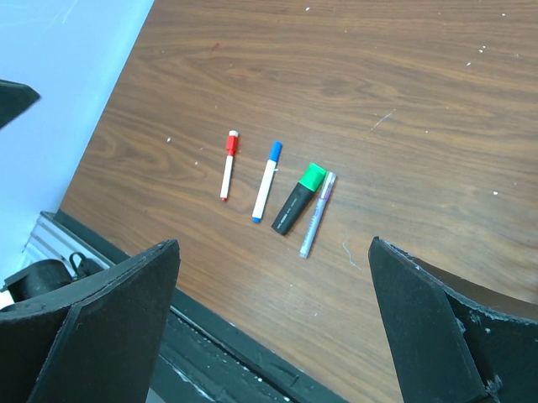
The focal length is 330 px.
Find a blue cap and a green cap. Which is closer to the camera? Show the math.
Blue cap: at (277, 146), depth: about 48.8 cm
Green cap: at (313, 178), depth: about 44.3 cm
Comparison: 44.3 < 48.8
Closer: green cap
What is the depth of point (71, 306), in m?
0.07
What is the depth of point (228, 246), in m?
0.50
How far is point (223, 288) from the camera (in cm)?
48.4
